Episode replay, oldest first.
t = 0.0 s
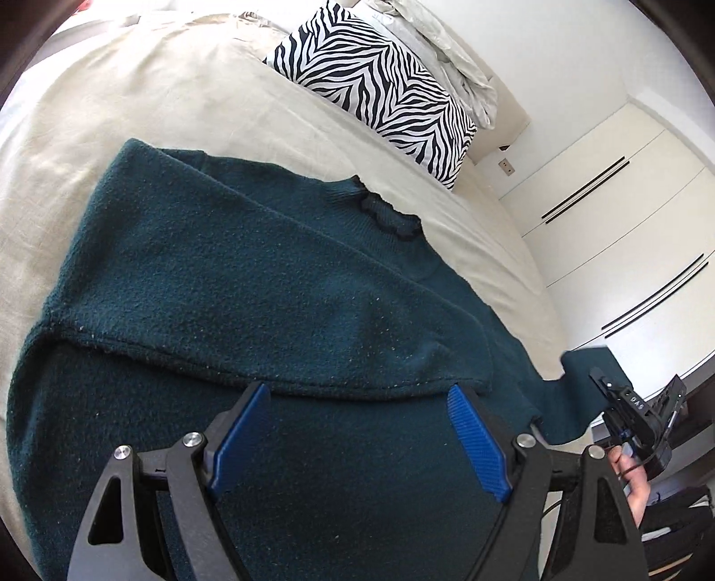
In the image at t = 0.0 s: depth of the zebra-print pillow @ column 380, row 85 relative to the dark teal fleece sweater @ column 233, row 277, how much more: 355 mm
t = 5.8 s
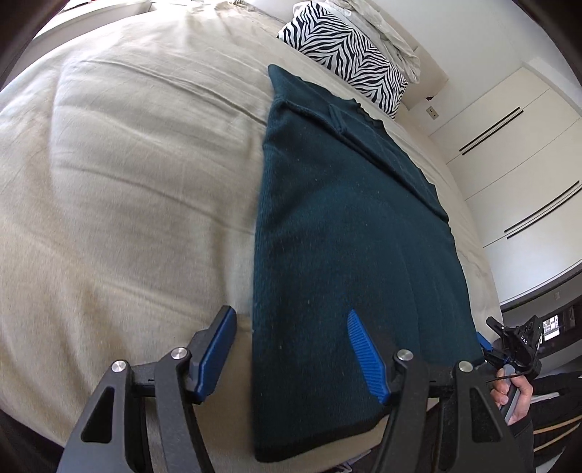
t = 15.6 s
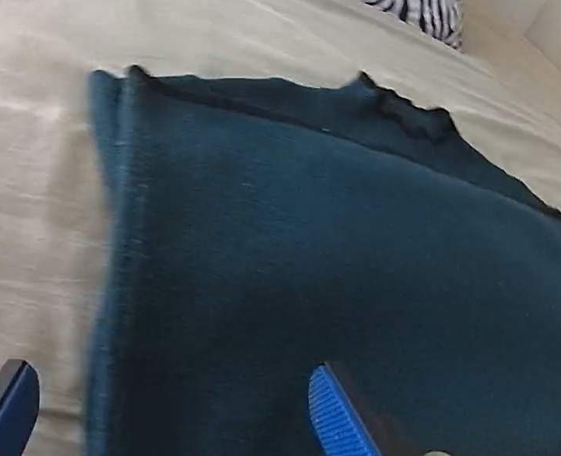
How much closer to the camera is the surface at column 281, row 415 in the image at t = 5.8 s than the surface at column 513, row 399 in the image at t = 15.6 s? 145 mm
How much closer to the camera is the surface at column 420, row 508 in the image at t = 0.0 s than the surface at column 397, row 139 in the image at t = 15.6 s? 235 mm
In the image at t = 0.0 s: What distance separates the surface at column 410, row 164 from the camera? 561 mm
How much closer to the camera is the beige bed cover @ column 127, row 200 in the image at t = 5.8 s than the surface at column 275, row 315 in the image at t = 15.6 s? 100 mm
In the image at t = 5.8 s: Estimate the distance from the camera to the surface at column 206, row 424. 82 mm
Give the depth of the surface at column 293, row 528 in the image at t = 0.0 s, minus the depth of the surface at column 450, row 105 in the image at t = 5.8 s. -1461 mm
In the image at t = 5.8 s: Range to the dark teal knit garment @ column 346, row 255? 182 mm
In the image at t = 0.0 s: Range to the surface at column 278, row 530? 95 mm
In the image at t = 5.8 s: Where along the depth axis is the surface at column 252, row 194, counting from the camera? 159 mm
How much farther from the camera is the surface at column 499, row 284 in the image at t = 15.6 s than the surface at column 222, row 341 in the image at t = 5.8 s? 225 mm
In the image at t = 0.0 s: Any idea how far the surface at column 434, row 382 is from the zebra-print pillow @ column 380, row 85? 671 mm
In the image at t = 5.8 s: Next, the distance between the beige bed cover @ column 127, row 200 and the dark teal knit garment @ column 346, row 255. 166 mm
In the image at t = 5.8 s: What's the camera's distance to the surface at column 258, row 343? 116 mm
